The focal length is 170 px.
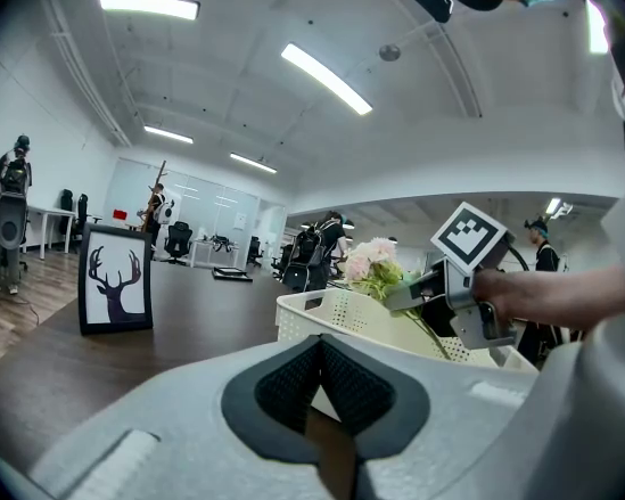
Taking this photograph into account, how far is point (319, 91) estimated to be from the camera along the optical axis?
2285 mm

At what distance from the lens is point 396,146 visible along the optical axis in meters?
2.607

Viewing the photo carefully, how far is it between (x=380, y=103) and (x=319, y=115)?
3.944ft

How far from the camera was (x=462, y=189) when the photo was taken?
174.4 cm

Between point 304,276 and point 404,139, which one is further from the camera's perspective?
point 404,139

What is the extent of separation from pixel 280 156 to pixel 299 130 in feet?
4.460

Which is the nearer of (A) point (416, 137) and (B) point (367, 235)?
(A) point (416, 137)

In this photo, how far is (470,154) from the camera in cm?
163.5

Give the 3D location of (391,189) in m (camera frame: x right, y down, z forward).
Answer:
(1.332, -1.036, 2.677)

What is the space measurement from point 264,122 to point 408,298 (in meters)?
4.472

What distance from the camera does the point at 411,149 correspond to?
2380 mm

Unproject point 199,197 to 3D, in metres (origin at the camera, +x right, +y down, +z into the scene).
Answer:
(-3.011, -1.389, 4.069)

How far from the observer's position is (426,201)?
2.318 m

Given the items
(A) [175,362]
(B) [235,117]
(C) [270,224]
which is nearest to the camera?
(A) [175,362]

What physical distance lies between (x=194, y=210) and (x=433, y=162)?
5.291m

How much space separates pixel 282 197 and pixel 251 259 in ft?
7.193

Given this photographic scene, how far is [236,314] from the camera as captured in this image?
47.2 centimetres

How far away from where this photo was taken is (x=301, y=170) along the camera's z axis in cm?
517.9

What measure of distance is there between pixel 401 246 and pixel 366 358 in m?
5.072

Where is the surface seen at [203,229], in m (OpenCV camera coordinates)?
(-2.894, -0.540, 4.154)

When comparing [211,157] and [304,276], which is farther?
[211,157]

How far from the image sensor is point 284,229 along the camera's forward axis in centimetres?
543.0

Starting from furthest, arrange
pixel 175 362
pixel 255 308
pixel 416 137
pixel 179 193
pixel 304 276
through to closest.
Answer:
1. pixel 179 193
2. pixel 416 137
3. pixel 304 276
4. pixel 255 308
5. pixel 175 362
